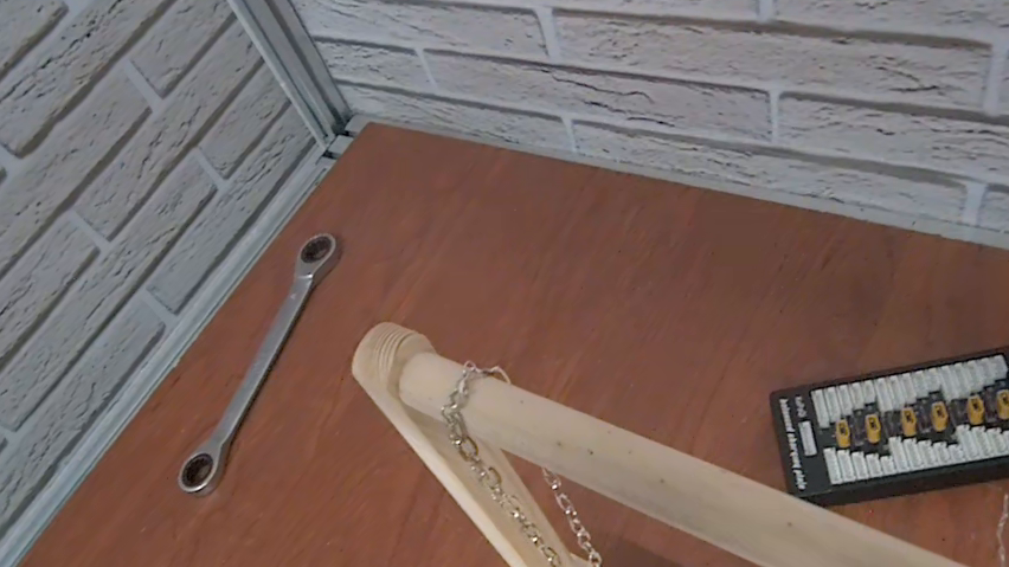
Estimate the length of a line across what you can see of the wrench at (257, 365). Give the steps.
Physical span ≈ 22.3 cm
Edges: (189, 493), (328, 234)
Span in pixels = √((328 − 189)² + (493 − 234)²) = 294 px
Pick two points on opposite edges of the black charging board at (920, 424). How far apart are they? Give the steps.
Physical span ≈ 6.8 cm
Edges: (909, 366), (933, 489)
Span in pixels = √((933 − 909)² + (489 − 366)²) = 125 px
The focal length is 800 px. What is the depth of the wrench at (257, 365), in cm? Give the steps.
Distance = focal length × physical span / span in pixels = 800 × 22.3 / 294 = 60.7 cm
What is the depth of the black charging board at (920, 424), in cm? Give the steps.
Distance = focal length × physical span / span in pixels = 800 × 6.8 / 125 = 43.5 cm
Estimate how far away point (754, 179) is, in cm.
58.7
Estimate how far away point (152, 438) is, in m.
0.611
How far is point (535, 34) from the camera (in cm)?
60.0
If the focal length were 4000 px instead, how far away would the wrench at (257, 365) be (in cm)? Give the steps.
Distance = focal length × physical span / span in pixels = 4000 × 22.3 / 294 = 303.4 cm
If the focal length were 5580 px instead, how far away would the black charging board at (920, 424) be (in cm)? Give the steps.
Distance = focal length × physical span / span in pixels = 5580 × 6.8 / 125 = 303.6 cm
